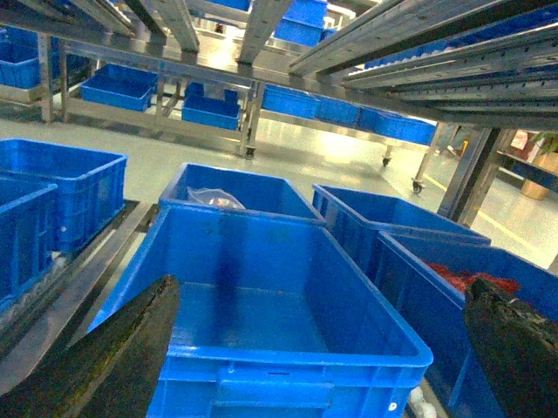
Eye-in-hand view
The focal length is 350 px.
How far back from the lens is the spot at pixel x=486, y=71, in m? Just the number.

0.536

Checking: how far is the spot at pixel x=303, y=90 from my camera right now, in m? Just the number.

1.061

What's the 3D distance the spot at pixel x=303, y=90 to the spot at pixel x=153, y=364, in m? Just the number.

1.067

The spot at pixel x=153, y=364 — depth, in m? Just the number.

0.085

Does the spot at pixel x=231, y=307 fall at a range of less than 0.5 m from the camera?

Nope

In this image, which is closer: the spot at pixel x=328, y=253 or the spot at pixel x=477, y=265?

spot at pixel x=328, y=253

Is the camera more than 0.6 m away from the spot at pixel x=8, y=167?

Yep

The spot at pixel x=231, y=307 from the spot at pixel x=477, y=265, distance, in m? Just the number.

0.609

